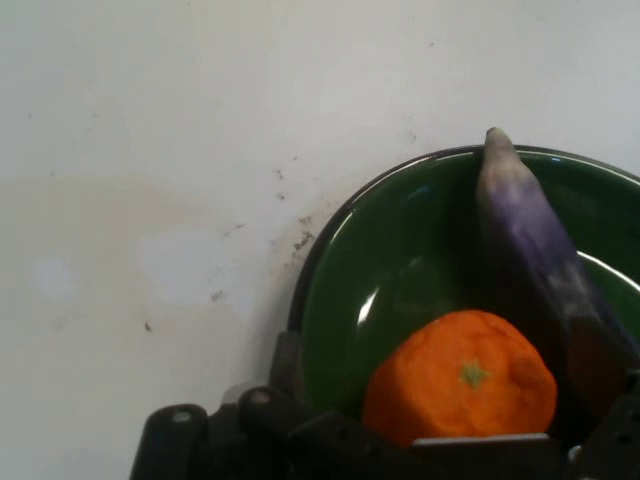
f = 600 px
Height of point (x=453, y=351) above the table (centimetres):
5
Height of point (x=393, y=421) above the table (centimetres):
3
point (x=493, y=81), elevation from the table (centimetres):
0
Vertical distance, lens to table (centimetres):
23
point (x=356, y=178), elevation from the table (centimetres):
0
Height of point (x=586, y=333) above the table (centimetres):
9
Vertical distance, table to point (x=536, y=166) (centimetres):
3
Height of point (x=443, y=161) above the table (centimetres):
3
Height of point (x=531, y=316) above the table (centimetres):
3
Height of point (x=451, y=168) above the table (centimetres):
3
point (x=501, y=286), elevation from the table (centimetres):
2
